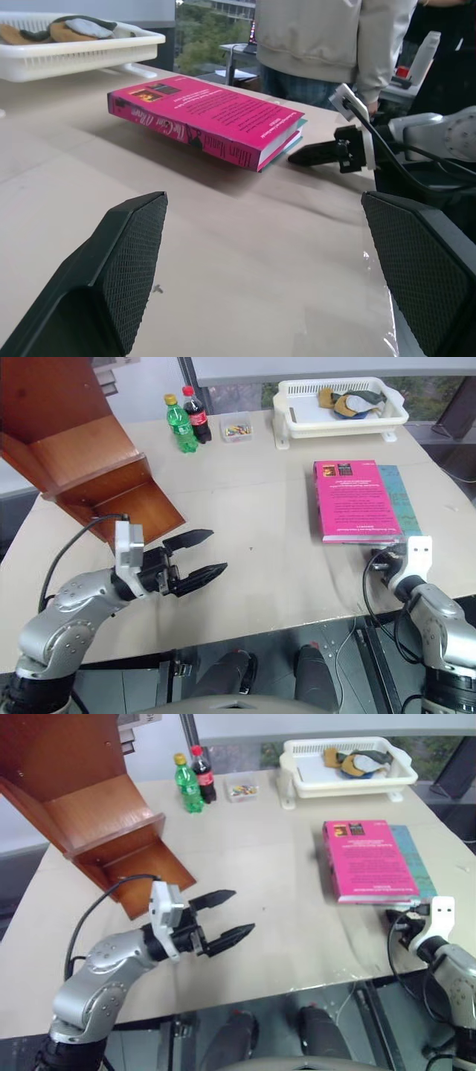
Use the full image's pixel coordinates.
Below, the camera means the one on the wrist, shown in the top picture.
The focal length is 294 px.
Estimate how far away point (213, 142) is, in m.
0.346
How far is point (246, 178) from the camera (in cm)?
37.6
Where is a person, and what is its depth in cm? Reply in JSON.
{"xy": [334, 37], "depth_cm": 81.9}
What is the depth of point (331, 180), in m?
0.405
